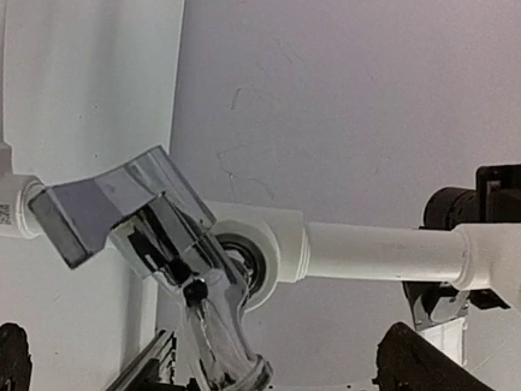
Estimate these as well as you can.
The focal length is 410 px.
Q1. Moving the faucet which way, right or left, would make it less off-centre in the picture?
A1. right

Q2. Mirror this picture across its horizontal midline: is the faucet now left or right of centre?
A2. left

